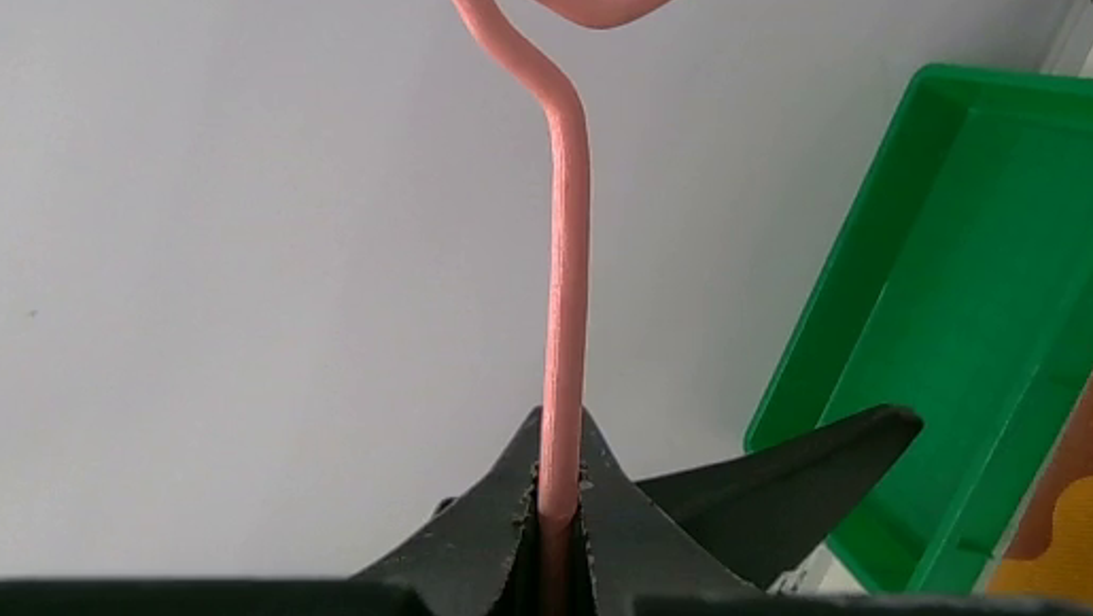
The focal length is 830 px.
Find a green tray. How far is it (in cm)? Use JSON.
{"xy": [960, 317], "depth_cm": 64.6}
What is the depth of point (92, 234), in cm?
56.7
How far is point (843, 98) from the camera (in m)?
0.680
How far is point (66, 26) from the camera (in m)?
0.521
